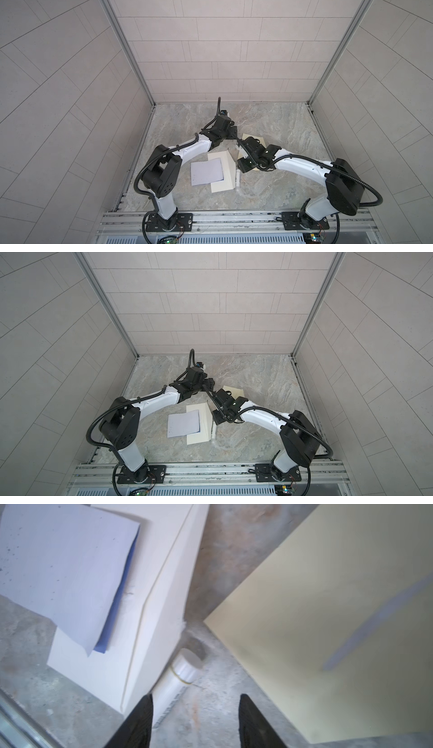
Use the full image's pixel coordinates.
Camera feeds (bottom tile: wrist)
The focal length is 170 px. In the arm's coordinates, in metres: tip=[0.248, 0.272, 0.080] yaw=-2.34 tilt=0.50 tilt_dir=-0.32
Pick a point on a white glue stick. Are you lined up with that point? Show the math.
White glue stick: pixel (181, 680)
Going straight down, the gripper lands at: (205, 664)
Gap right in the image: about -0.019 m
Gap up in the image: about -0.008 m
Image right, in the arm's axes = (cos(yaw), sin(yaw)) = (cos(-2.34), sin(-2.34)) = (-0.696, -0.718)
Image up, in the arm's axes = (-sin(yaw), cos(yaw)) = (0.718, -0.696)
Move = gap right * image right + gap up * image up = -0.019 * (-0.696, -0.718) + (-0.008) * (0.718, -0.696) = (0.007, 0.019) m
New position = tip + move = (0.248, 0.272) + (0.007, 0.019) = (0.255, 0.291) m
Distance to move = sqrt(0.007^2 + 0.019^2) = 0.02025 m
Lined up (within 0.02 m)? 0.02025 >= 0.02, so no
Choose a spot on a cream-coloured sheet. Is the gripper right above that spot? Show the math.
Cream-coloured sheet: pixel (339, 574)
Going straight down, the gripper lands at: (205, 664)
Gap right in the image: about 0.104 m
Gap up in the image: about 0.072 m
Image right, in the arm's axes = (cos(yaw), sin(yaw)) = (cos(-2.34), sin(-2.34)) = (-0.696, -0.718)
Image up, in the arm's axes = (-sin(yaw), cos(yaw)) = (0.718, -0.696)
Move = gap right * image right + gap up * image up = 0.104 * (-0.696, -0.718) + 0.072 * (0.718, -0.696) = (-0.021, -0.125) m
New position = tip + move = (0.248, 0.272) + (-0.021, -0.125) = (0.227, 0.147) m
Distance to move = sqrt((-0.021)^2 + (-0.125)^2) = 0.127 m
Lined up (within 0.02 m)? 0.127 >= 0.02, so no
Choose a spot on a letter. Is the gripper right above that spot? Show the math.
Letter: pixel (62, 561)
Going straight down, the gripper lands at: (205, 664)
Gap right in the image: about -0.155 m
Gap up in the image: about 0.096 m
Image right, in the arm's axes = (cos(yaw), sin(yaw)) = (cos(-2.34), sin(-2.34)) = (-0.696, -0.718)
Image up, in the arm's axes = (-sin(yaw), cos(yaw)) = (0.718, -0.696)
Move = gap right * image right + gap up * image up = -0.155 * (-0.696, -0.718) + 0.096 * (0.718, -0.696) = (0.177, 0.044) m
New position = tip + move = (0.248, 0.272) + (0.177, 0.044) = (0.425, 0.316) m
Distance to move = sqrt(0.177^2 + 0.044^2) = 0.182 m
Lined up (within 0.02 m)? 0.182 >= 0.02, so no
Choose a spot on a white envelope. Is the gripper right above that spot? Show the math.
White envelope: pixel (146, 521)
Going straight down, the gripper lands at: (205, 664)
Gap right in the image: about -0.057 m
Gap up in the image: about 0.126 m
Image right, in the arm's axes = (cos(yaw), sin(yaw)) = (cos(-2.34), sin(-2.34)) = (-0.696, -0.718)
Image up, in the arm's axes = (-sin(yaw), cos(yaw)) = (0.718, -0.696)
Move = gap right * image right + gap up * image up = -0.057 * (-0.696, -0.718) + 0.126 * (0.718, -0.696) = (0.130, -0.047) m
New position = tip + move = (0.248, 0.272) + (0.130, -0.047) = (0.378, 0.225) m
Distance to move = sqrt(0.130^2 + (-0.047)^2) = 0.138 m
Lined up (within 0.02 m)? 0.138 >= 0.02, so no
